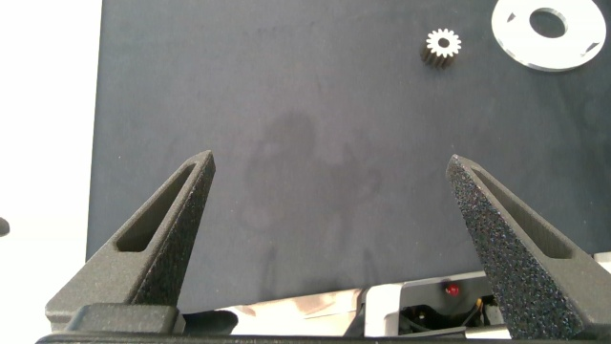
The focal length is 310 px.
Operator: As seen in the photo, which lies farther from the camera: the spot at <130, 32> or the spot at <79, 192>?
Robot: spot at <130, 32>
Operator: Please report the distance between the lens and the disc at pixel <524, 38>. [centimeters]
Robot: 40.9
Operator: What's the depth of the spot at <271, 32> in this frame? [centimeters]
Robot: 42.9
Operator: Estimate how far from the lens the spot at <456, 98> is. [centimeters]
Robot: 39.5
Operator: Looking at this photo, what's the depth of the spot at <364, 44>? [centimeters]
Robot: 42.1
